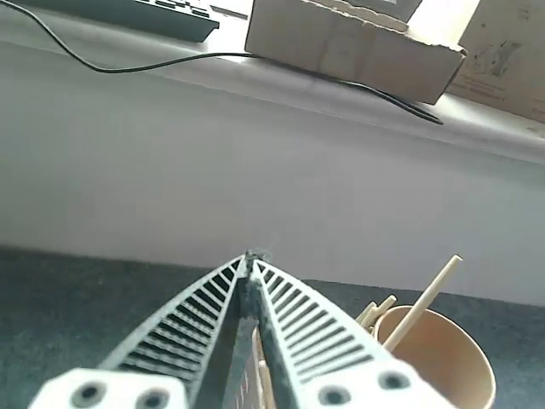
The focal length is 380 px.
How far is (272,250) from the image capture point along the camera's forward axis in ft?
1.588

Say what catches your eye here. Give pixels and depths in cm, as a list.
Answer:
- pale wall [273,163]: 40.8 cm
- cardboard box [349,42]: 31.8 cm
- cup [442,358]: 26.7 cm

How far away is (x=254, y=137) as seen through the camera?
387 mm

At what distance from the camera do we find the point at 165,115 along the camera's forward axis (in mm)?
364

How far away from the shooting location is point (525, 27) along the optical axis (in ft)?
1.302

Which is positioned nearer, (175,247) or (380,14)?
(380,14)

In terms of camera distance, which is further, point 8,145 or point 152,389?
point 8,145

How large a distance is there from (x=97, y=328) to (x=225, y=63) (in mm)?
286

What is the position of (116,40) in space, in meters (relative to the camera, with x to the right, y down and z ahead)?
(-0.120, -0.126, 0.298)

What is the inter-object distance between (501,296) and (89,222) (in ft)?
1.901

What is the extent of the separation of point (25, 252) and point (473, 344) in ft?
1.510

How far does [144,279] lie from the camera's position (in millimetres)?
452

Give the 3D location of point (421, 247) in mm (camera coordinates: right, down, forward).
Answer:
(194, 57, 503)

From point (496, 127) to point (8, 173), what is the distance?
1.614 ft

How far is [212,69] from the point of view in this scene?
1.049ft

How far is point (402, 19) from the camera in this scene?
69.4 cm

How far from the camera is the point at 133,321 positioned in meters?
0.404

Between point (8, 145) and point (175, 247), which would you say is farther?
point (175, 247)
